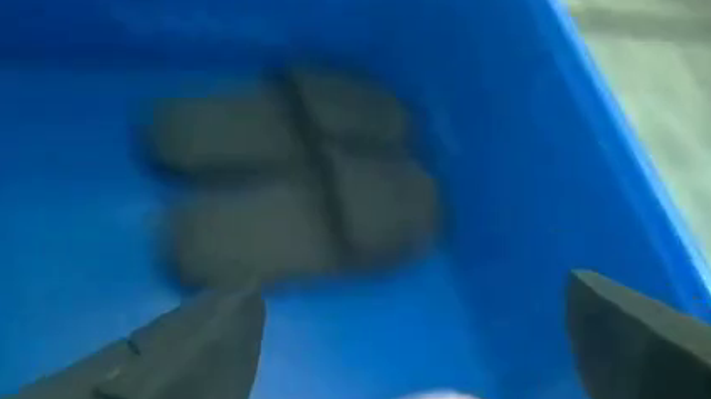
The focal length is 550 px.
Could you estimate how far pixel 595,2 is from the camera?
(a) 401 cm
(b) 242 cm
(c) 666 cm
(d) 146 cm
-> b
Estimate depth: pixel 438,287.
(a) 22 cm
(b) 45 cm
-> b
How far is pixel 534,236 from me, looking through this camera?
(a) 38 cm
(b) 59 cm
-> a
